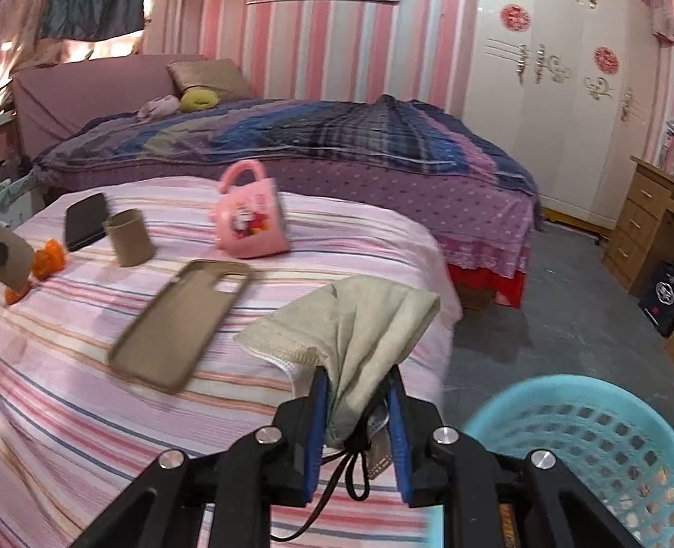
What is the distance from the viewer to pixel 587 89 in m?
1.47

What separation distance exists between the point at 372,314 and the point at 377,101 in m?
2.67

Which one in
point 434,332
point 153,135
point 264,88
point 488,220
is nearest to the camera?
point 434,332

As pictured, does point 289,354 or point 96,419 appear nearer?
point 289,354

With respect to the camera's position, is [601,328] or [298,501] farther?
[601,328]

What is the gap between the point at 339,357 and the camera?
12.3 cm

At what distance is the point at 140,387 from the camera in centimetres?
18.6

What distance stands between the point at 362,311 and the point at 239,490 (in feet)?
0.30

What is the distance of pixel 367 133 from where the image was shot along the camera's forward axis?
2.952 ft

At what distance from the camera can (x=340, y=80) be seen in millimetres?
2401

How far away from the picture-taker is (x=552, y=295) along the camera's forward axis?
120.3 centimetres

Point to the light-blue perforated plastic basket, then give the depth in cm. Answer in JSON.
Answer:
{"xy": [612, 450], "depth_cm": 17.9}

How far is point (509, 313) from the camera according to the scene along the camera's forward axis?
1.08m

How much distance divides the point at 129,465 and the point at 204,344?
0.11 meters

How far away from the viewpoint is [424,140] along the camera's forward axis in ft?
2.92

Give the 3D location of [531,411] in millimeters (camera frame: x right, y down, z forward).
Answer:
(149, 105, 200)

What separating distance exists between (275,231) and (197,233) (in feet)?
0.41

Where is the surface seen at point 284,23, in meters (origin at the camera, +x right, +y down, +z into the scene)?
(-0.488, -2.176, 2.169)
